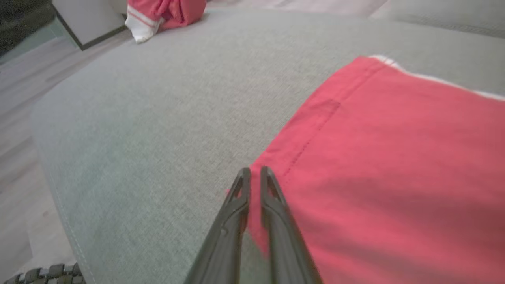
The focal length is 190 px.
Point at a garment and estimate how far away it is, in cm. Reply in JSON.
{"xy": [155, 15], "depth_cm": 35.2}
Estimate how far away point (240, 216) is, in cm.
7.4
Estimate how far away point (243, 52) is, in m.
0.246
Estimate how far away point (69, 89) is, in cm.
31.0
